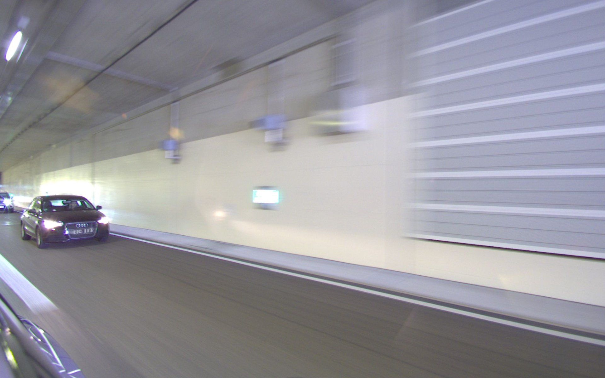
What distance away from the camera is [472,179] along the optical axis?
187 inches

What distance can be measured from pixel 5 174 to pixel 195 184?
55.4m

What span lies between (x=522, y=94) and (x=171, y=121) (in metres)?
10.1

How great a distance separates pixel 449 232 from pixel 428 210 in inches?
18.4

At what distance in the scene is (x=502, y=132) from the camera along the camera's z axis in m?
4.51

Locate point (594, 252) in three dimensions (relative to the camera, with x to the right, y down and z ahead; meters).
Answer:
(3.66, 0.77, 3.88)

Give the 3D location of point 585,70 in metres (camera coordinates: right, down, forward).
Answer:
(3.61, -1.44, 3.94)

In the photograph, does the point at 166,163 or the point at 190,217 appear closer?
the point at 190,217

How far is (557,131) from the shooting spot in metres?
4.09

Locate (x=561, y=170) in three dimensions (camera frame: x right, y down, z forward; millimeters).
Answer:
(3406, -212, 4057)

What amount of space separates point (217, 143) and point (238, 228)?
2.50 m

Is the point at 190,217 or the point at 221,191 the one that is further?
the point at 190,217

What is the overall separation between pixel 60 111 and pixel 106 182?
3550 mm

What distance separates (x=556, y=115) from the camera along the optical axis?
4068 millimetres

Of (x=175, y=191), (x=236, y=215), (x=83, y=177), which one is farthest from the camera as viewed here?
(x=83, y=177)

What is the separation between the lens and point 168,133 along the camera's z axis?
11.2 meters

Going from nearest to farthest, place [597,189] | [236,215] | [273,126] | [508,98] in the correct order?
[597,189]
[508,98]
[273,126]
[236,215]

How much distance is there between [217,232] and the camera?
9121 mm

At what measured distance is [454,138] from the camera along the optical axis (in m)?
4.92

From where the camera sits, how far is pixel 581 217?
12.9ft

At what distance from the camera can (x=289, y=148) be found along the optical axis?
23.7 feet

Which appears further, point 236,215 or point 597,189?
point 236,215

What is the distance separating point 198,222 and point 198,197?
0.76 m
